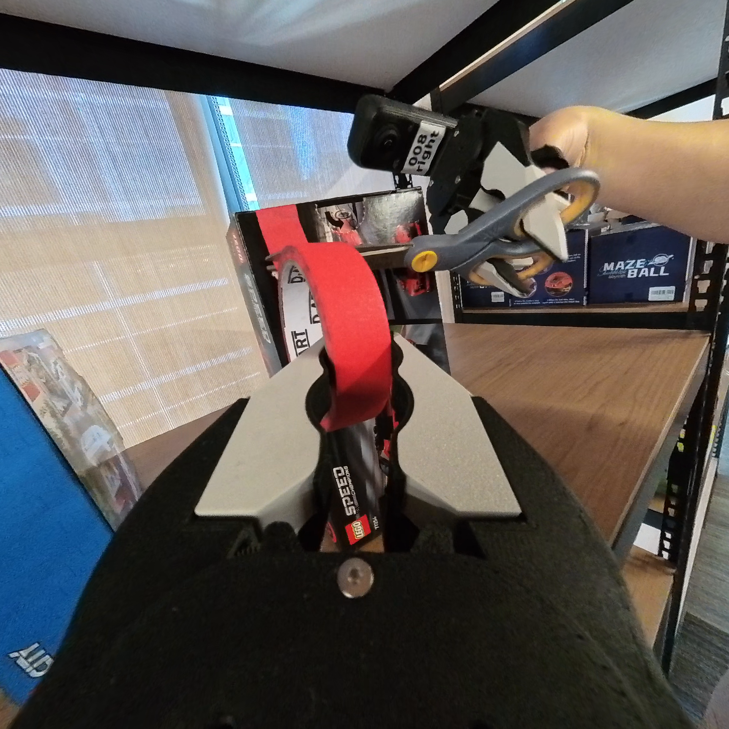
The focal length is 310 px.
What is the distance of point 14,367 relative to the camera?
177 mm

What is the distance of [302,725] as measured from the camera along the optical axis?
3.7 centimetres

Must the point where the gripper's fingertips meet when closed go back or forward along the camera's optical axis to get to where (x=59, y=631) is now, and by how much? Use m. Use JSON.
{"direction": "forward", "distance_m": 0.032}

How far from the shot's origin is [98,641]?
1.84 inches

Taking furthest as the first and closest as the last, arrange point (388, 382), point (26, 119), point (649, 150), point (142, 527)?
point (26, 119) > point (649, 150) > point (388, 382) > point (142, 527)

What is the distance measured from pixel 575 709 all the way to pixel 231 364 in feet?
2.170

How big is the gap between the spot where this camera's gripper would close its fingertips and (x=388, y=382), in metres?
0.035

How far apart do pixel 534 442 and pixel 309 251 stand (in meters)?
0.323

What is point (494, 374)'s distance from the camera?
511mm

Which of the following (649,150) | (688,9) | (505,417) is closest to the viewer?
(649,150)

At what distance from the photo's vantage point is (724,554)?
1.236 metres

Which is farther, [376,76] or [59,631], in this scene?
[376,76]

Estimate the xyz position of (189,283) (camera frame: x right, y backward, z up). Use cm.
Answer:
(-32.2, -56.3, 14.9)

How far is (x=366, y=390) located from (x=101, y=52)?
67.3 cm

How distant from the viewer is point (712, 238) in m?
0.284

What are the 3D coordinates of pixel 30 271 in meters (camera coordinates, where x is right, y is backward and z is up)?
(-0.478, -0.438, 0.133)

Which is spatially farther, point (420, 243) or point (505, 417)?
point (505, 417)

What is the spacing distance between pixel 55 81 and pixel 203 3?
23.3 cm

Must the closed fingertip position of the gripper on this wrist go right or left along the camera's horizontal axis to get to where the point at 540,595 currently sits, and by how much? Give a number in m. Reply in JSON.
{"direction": "right", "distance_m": 0.028}

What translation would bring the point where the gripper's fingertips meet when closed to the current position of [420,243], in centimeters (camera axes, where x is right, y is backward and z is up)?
(3.4, -3.2, 5.9)

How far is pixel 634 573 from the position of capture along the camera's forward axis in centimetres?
65.2

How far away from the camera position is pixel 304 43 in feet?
1.761

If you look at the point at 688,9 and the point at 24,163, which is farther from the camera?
the point at 688,9

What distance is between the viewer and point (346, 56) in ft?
1.951

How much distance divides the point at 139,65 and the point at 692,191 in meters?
0.724

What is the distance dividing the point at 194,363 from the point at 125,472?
303mm

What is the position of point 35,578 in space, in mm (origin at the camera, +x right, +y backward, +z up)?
(-189, -175, -122)
